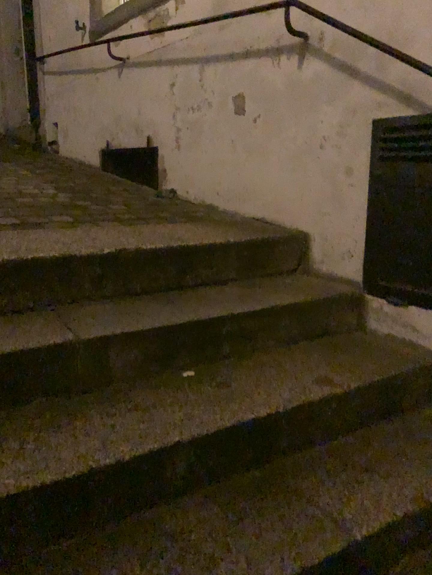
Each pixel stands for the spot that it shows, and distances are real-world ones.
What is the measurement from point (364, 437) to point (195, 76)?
6.27 feet

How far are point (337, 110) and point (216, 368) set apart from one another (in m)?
1.04

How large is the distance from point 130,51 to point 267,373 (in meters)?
2.37

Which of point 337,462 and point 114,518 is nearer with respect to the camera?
point 114,518

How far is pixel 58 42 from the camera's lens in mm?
3949

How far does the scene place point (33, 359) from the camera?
1.19m

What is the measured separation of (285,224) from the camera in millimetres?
2039

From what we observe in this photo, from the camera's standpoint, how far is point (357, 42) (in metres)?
1.65

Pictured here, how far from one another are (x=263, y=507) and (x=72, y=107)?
3.52 metres

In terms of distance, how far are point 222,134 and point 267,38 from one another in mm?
481

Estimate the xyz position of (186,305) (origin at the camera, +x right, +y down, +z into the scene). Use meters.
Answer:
(-0.09, 0.08, 1.55)

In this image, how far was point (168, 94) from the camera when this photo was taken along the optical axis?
2.67 m

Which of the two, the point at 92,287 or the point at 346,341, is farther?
the point at 346,341

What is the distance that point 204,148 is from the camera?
2453 millimetres

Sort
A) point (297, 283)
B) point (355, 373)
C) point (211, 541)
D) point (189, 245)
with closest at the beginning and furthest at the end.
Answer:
1. point (211, 541)
2. point (355, 373)
3. point (189, 245)
4. point (297, 283)

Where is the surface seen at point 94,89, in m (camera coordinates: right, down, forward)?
(-0.87, -1.38, 3.43)

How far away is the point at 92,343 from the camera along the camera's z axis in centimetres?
127

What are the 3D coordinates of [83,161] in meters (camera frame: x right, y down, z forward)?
(-1.03, -0.94, 3.75)

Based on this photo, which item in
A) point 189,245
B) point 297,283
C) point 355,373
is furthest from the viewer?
point 297,283

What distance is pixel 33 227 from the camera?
1.77 meters

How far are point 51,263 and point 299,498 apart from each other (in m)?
0.95

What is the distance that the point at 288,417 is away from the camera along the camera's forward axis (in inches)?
50.8
